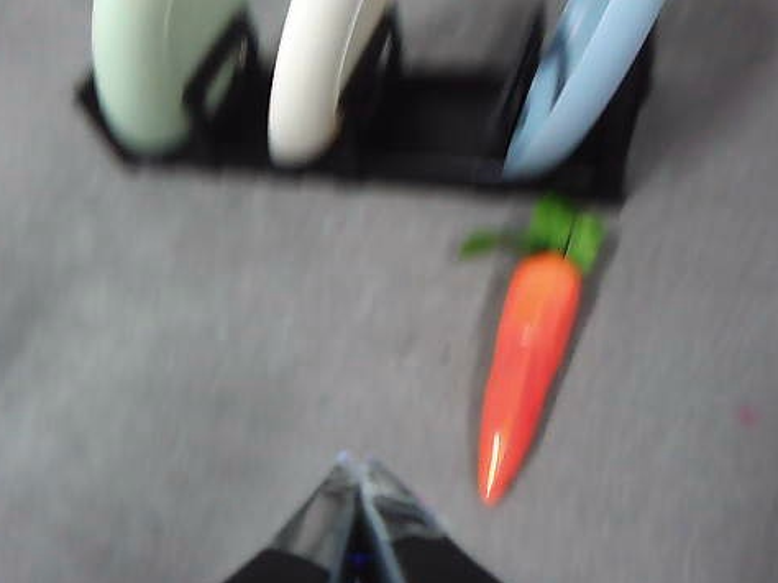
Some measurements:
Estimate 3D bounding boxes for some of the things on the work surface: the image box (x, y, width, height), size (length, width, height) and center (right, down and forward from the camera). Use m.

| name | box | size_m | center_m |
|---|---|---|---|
| orange toy carrot | [478, 199, 124, 305] | [0.170, 0.037, 0.036] | [0.077, 0.029, 0.399] |

